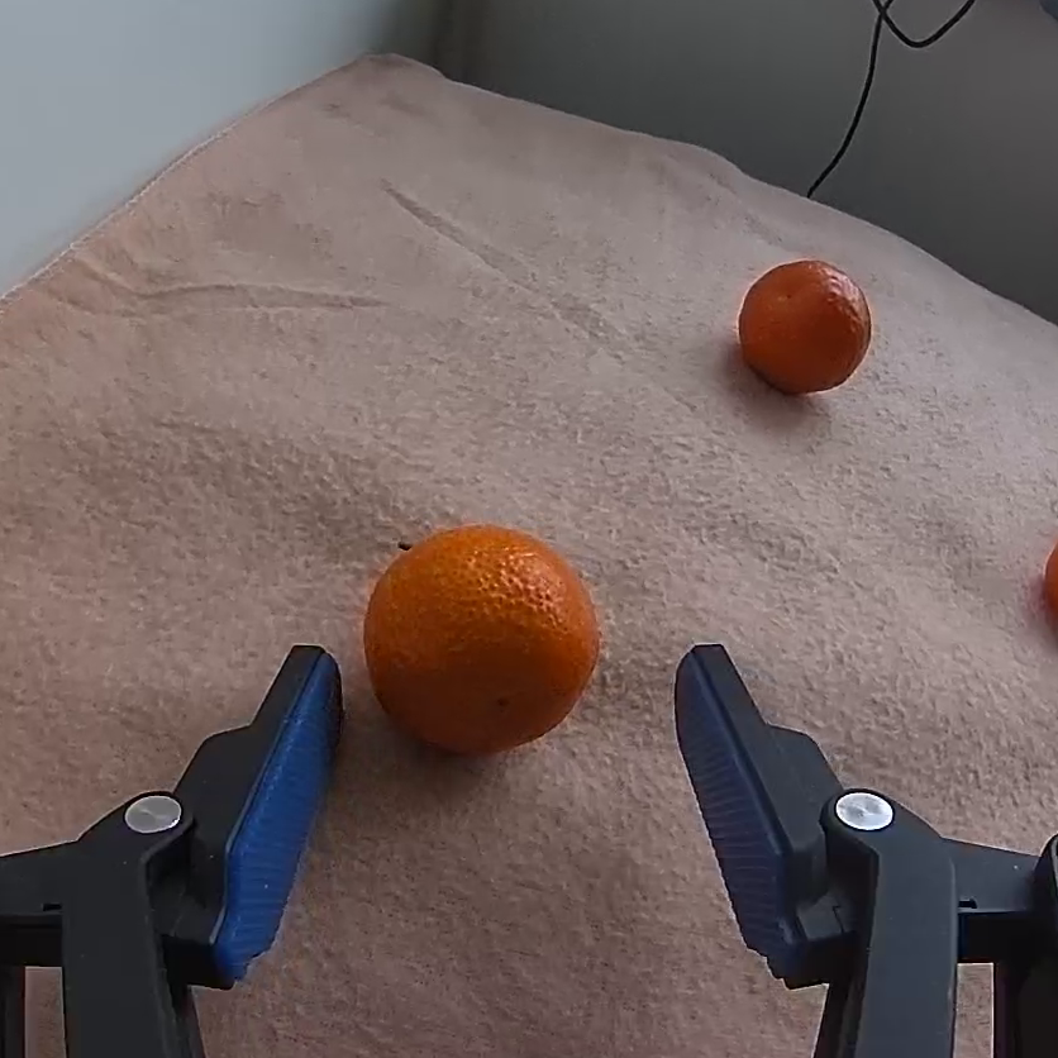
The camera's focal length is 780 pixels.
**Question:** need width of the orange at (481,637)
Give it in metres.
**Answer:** Something like 0.037 m.

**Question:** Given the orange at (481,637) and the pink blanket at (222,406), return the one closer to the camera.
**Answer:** It looks like the orange is nearer.

